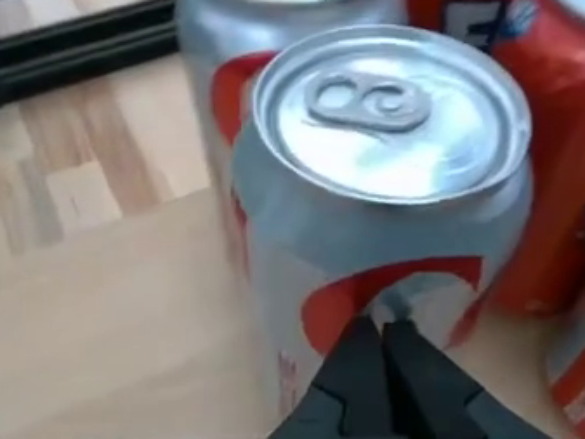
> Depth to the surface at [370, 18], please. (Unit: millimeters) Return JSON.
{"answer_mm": 145}
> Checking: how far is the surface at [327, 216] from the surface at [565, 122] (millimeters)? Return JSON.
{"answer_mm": 82}
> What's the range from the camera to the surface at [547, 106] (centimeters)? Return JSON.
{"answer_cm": 14.4}
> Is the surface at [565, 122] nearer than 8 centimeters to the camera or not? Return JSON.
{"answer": false}
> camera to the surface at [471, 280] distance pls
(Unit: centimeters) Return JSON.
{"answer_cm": 11.0}
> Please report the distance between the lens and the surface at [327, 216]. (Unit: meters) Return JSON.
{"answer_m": 0.099}
